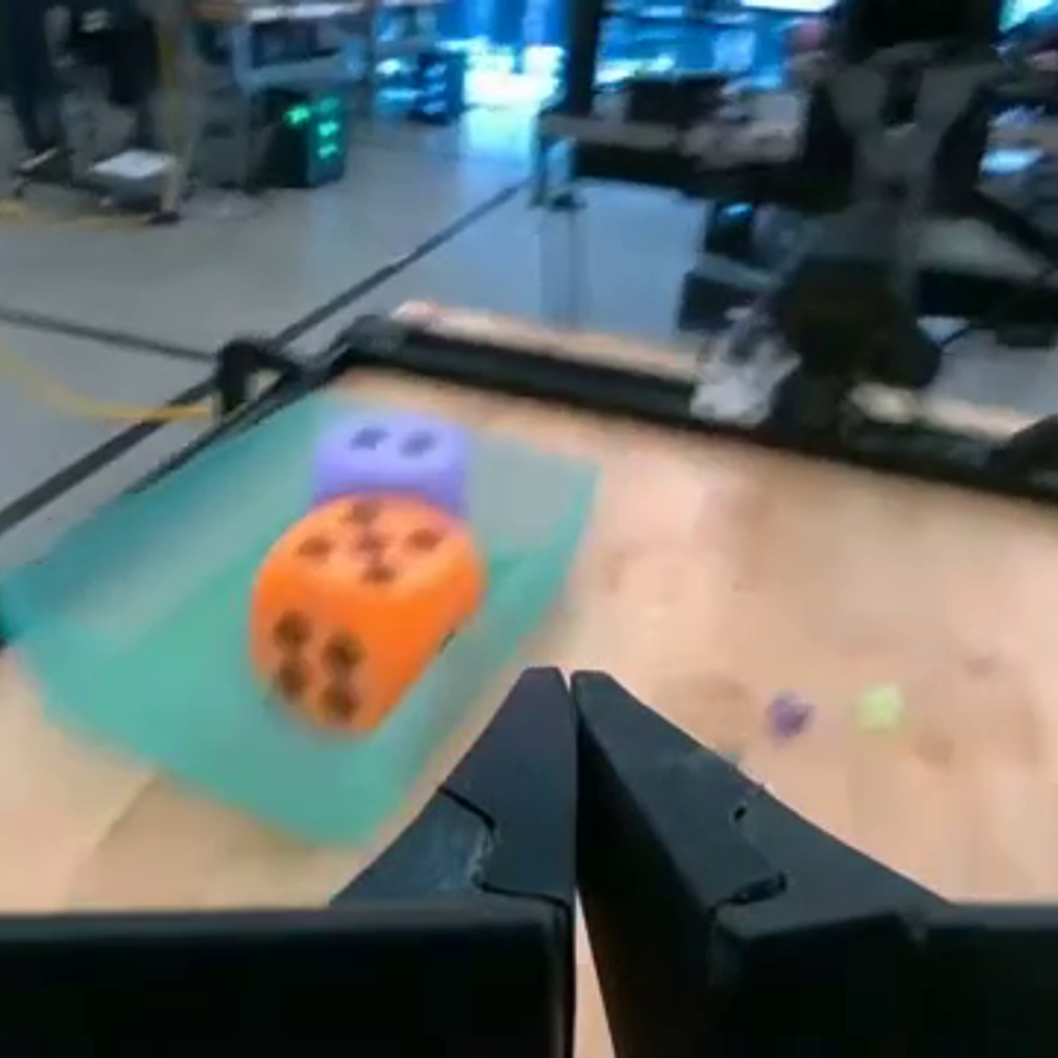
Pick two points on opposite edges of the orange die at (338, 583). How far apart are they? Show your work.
Physical span ≈ 8.0 cm
Opposite edges: (282, 536), (428, 659)
Span in the image = √((428 - 282)² + (659 - 536)²) = 191 px
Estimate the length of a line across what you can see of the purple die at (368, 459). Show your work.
Physical span ≈ 7.4 cm
Opposite edges: (315, 455), (465, 467)
Span in the image = √((465 - 315)² + (467 - 455)²) = 150 px
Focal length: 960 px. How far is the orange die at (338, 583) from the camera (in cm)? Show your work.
Depth = focal length · physical span / span in the image = 960 · 8.0 / 191 = 40.2 cm
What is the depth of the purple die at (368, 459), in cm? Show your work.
Depth = focal length · physical span / span in the image = 960 · 7.4 / 150 = 47.4 cm
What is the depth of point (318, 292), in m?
3.412
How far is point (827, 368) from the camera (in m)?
0.685
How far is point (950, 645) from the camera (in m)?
0.513
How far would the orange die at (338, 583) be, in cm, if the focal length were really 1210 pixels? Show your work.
Depth = focal length · physical span / span in the image = 1210 · 8.0 / 191 = 50.7 cm
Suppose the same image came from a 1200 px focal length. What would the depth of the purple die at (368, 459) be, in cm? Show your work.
Depth = focal length · physical span / span in the image = 1200 · 7.4 / 150 = 59.2 cm
